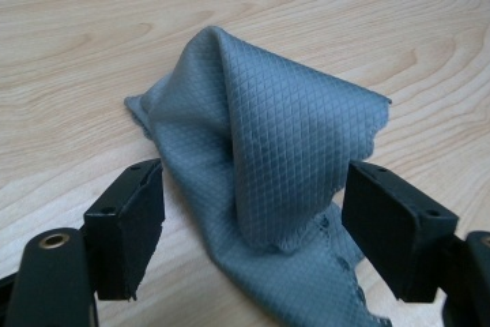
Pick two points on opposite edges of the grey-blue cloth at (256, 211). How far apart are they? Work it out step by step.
Real size ≈ 9.8 cm
Opposite edges: (256, 48), (257, 301)
Size in pixels = √((257 − 256)² + (301 − 48)²) = 253 px
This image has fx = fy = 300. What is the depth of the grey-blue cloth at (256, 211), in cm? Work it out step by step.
Depth = focal length × real size ÷ size in pixels = 300 × 9.8 ÷ 253 = 11.6 cm
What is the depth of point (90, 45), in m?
0.19
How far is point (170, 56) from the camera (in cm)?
19.7
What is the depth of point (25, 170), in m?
0.14
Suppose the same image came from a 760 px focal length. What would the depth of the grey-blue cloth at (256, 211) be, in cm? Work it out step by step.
Depth = focal length × real size ÷ size in pixels = 760 × 9.8 ÷ 253 = 29.4 cm
